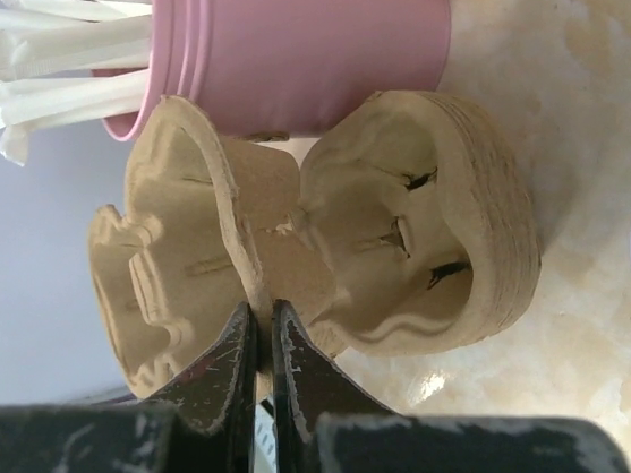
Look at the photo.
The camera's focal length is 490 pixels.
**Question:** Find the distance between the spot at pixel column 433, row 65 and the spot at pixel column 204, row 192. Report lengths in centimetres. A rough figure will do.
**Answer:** 13

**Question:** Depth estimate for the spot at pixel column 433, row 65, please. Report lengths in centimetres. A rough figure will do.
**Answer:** 24

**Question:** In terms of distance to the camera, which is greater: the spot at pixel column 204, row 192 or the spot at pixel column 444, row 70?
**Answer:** spot at pixel column 444, row 70

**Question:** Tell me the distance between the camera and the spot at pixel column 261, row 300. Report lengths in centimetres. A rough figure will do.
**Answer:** 13

